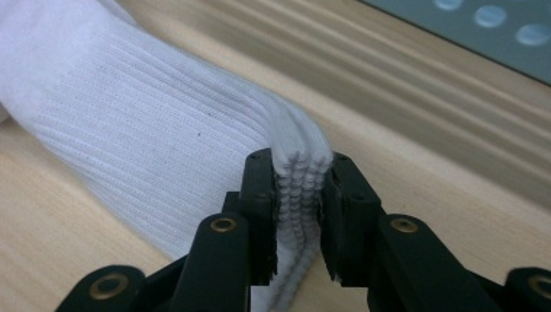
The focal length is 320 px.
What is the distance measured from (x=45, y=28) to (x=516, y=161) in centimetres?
19.7

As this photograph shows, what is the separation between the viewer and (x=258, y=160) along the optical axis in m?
0.095

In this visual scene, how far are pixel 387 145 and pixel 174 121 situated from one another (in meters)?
0.082

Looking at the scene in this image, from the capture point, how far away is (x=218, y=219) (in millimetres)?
72

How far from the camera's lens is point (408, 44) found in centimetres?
13.3

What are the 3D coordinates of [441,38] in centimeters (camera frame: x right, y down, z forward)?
(7.0, -4.9, 13.3)

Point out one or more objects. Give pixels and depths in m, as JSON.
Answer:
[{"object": "sock", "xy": [142, 128], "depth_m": 0.114}]

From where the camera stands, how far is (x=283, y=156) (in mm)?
93

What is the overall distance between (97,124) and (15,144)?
0.057 metres

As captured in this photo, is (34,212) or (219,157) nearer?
(219,157)

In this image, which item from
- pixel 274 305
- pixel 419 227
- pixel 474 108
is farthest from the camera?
pixel 474 108

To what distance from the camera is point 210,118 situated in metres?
0.113

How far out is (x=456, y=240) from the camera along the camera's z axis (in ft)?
0.385

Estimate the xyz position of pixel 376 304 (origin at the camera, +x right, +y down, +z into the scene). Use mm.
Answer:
(22, 33, 70)

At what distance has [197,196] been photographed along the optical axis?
10.5cm

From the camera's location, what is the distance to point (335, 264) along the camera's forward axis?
0.078 metres

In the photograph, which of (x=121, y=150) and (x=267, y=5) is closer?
(x=121, y=150)

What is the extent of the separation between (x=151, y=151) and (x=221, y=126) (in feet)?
0.086
